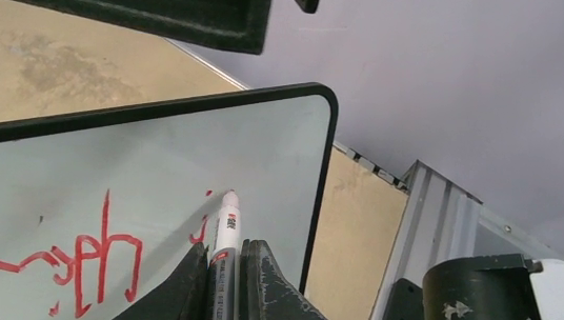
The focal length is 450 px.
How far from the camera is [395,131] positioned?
58.8 cm

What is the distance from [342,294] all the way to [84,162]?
1.015 ft

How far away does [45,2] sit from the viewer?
83mm

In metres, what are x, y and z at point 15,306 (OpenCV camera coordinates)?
(-0.108, 0.059, 0.175)

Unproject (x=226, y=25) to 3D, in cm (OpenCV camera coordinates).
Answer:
(-1.0, -2.4, 8.1)

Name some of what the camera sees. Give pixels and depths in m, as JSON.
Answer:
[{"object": "marker", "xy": [224, 281], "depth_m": 0.105}]

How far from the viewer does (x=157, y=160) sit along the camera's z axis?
19.2 centimetres

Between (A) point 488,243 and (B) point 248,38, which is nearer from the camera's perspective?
(B) point 248,38

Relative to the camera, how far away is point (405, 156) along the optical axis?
0.603 m

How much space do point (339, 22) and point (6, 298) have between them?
0.461 m

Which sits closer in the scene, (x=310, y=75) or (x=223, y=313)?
(x=223, y=313)

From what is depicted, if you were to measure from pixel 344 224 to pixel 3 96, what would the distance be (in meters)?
0.363

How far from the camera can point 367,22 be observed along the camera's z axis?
0.526 meters

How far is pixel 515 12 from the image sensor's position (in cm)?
46.4

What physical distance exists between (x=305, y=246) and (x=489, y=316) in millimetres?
118

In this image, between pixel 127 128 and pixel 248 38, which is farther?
pixel 127 128

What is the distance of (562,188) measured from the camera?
0.545 m

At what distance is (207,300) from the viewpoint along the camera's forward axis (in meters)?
0.094
